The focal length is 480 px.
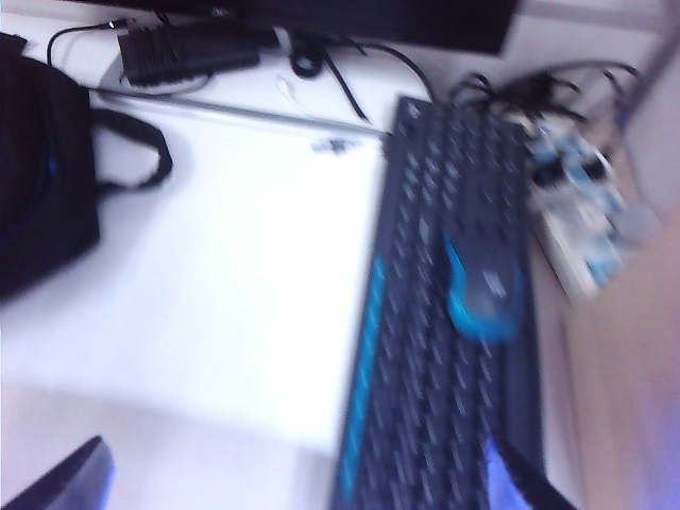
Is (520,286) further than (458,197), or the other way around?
(458,197)

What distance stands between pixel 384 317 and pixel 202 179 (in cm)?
22.9

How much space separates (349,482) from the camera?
12.30 inches

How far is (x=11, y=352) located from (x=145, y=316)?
9.8 centimetres

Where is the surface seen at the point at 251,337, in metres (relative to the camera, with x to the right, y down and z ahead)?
(-0.075, 0.067, 0.384)

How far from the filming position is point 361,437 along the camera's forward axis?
0.328 metres

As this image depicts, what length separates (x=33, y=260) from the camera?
368 millimetres

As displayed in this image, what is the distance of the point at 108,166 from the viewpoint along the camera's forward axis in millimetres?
471

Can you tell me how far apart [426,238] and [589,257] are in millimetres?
178

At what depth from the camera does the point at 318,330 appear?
0.390 metres

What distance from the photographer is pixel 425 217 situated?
1.410 feet

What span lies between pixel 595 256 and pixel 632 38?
0.851 feet

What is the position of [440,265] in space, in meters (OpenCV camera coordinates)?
(0.079, 0.010, 0.404)

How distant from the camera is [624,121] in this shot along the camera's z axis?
581 millimetres

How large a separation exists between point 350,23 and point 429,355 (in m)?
0.315

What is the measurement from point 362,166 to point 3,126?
1.034 feet

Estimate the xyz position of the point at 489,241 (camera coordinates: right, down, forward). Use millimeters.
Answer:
(124, -10, 420)

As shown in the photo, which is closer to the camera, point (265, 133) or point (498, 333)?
point (498, 333)

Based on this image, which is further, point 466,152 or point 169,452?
point 466,152

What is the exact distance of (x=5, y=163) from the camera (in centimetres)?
38.5

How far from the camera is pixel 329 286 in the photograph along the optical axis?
1.355ft
